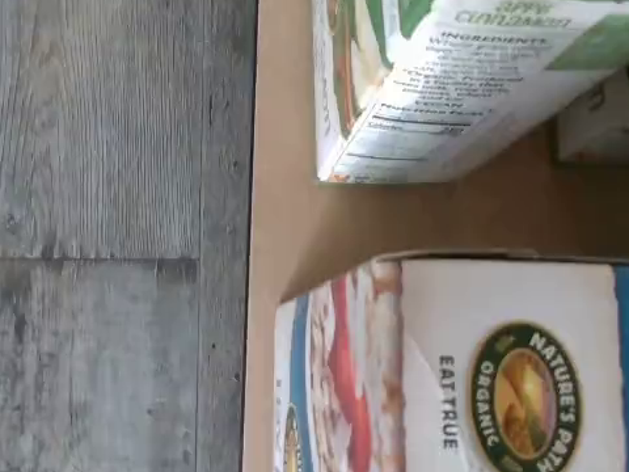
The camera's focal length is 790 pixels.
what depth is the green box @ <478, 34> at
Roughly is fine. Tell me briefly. Estimated at 18 cm.
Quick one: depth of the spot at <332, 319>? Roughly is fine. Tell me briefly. About 20 cm.
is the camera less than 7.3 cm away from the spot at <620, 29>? no
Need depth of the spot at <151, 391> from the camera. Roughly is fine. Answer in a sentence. The spot at <151, 391> sits about 41 cm away.
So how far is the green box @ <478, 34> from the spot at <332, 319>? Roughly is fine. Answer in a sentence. It comes to 8 cm.
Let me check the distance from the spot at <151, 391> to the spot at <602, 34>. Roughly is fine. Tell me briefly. Somewhere around 30 cm.
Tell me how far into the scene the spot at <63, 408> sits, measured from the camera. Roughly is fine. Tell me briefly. 41 cm from the camera.
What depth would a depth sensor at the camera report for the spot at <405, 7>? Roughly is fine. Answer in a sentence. It's roughly 19 cm from the lens.
